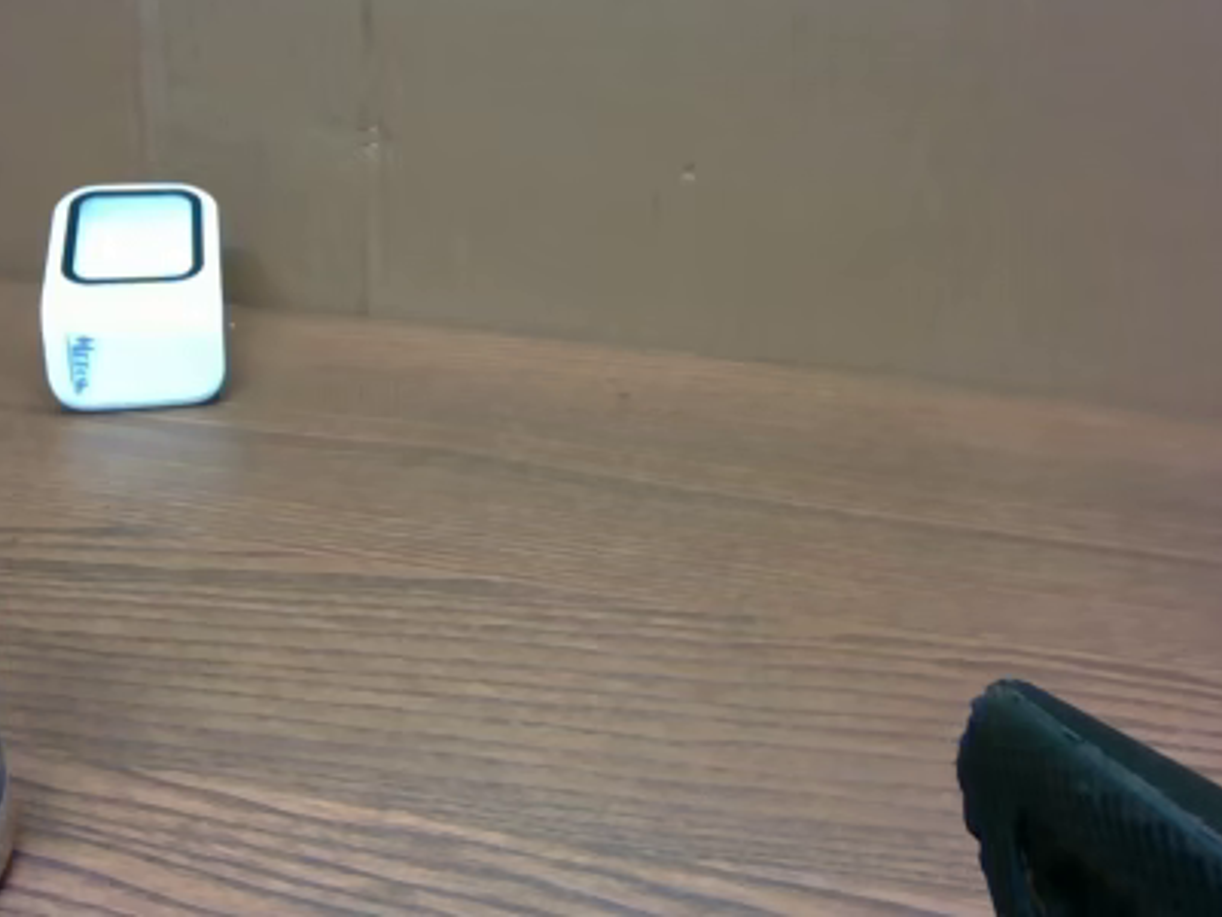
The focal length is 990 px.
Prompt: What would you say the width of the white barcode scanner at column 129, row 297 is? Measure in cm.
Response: 8.7 cm

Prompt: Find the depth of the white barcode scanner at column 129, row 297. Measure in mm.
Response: 507 mm

